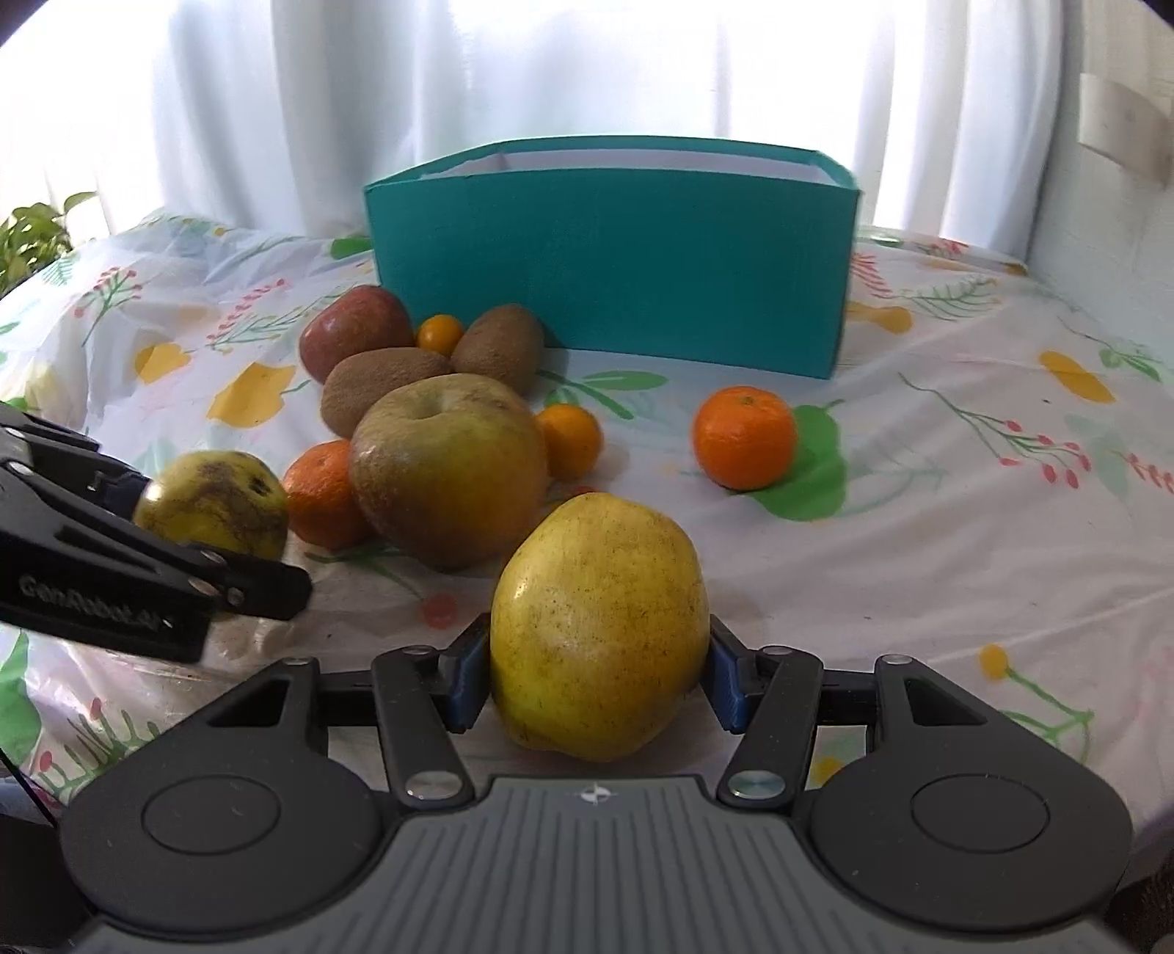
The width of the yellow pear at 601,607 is 0.05 metres.
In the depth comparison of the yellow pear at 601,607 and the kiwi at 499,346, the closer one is the yellow pear.
